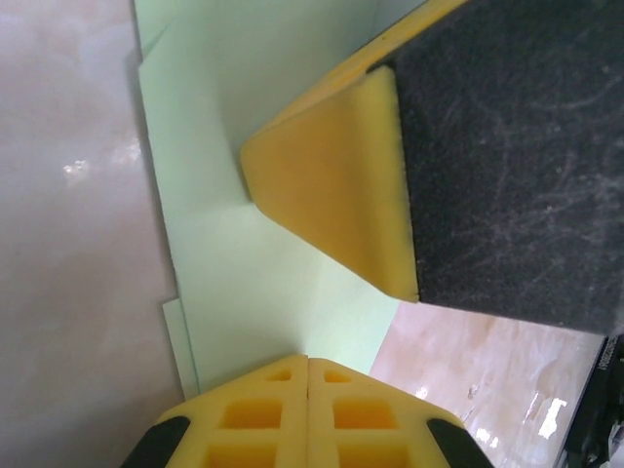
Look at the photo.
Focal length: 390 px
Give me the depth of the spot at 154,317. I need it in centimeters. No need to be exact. 7
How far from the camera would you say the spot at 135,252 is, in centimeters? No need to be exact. 7
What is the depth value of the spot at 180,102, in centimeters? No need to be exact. 7
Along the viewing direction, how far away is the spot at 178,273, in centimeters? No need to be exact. 7
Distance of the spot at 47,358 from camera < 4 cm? No
